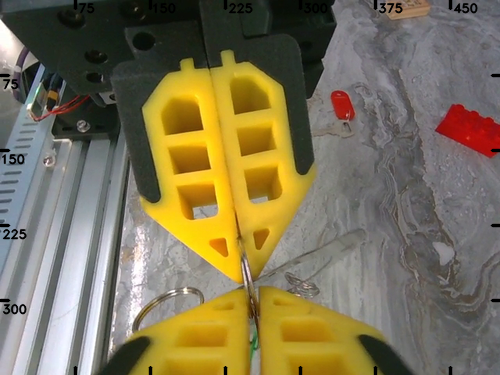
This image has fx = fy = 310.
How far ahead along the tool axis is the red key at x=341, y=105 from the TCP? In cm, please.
30
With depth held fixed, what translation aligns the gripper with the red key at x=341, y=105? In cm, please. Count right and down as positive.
(+11, -1)
